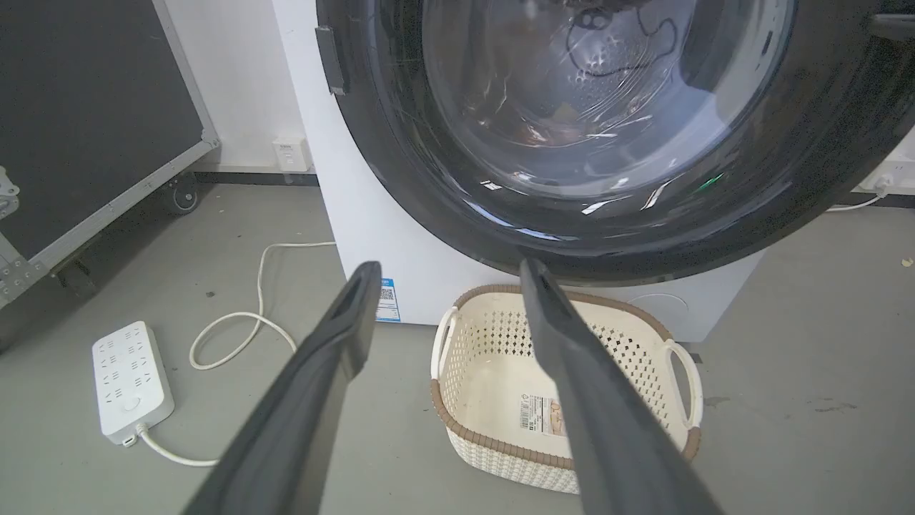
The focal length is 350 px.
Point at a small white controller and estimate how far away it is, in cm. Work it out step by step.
Pixel: (131, 383)
Edge pixels: (96, 394), (164, 374)
Size in pixels = √((164 - 96)² + (394 - 374)²) = 71 px
True size ≈ 11.3 cm
Depth = focal length × true size / size in pixels = 350 × 11.3 / 71 = 55.7 cm
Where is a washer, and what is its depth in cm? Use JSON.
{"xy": [615, 138], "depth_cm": 40.0}
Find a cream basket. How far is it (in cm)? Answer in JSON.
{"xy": [490, 380], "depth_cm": 57.2}
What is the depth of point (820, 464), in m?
0.454
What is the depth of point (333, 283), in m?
0.768
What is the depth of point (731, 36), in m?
0.315
